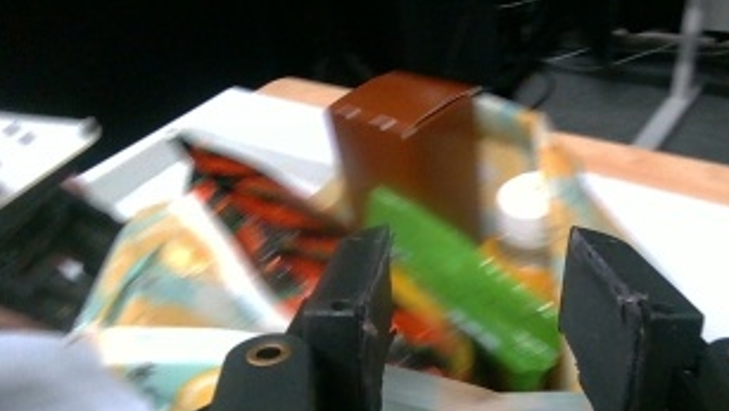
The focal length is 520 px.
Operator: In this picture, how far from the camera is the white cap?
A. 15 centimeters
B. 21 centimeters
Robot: B. 21 centimeters
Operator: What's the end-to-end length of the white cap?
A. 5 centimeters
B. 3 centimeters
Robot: B. 3 centimeters
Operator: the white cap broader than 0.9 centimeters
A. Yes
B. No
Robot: A. Yes
